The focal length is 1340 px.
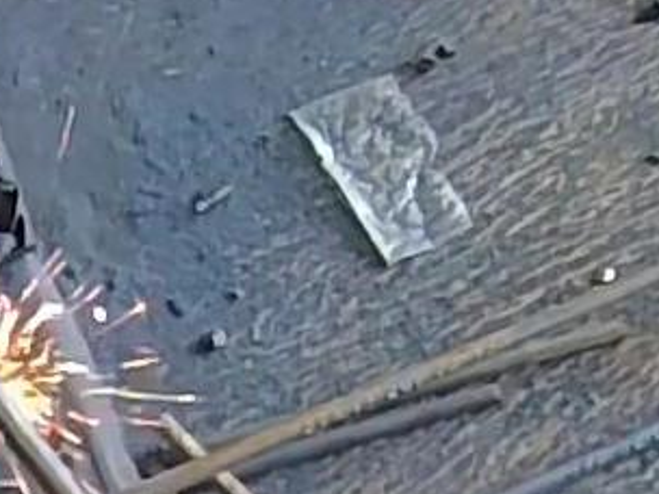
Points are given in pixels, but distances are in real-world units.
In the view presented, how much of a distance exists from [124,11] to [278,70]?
133mm

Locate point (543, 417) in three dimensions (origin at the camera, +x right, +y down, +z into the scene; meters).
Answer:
(0.126, 0.100, 0.789)

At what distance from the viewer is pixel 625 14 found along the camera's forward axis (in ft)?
3.13

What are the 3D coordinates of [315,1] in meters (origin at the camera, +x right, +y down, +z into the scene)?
(-0.010, -0.180, 0.987)

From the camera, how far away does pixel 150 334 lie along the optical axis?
836 millimetres

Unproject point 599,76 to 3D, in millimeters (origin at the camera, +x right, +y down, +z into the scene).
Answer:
(185, -116, 925)

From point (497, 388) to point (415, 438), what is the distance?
59 mm

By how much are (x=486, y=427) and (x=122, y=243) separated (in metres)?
0.27

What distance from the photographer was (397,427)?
31.11 inches

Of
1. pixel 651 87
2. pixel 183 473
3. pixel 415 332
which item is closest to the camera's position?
pixel 183 473

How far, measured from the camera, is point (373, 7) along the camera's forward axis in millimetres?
981

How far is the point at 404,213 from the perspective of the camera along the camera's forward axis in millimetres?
874

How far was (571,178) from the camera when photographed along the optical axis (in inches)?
34.64

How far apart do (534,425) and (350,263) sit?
161mm

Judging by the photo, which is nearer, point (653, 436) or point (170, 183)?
point (653, 436)

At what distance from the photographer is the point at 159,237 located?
2.884 ft

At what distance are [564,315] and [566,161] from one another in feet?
0.48

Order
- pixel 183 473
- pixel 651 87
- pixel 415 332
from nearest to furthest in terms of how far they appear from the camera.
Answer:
pixel 183 473, pixel 415 332, pixel 651 87

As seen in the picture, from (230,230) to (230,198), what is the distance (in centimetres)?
2.6

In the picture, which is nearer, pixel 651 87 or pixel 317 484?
pixel 317 484

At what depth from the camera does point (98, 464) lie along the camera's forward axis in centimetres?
70.9

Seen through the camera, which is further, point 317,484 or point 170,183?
point 170,183

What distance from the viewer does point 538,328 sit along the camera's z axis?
2.509 ft
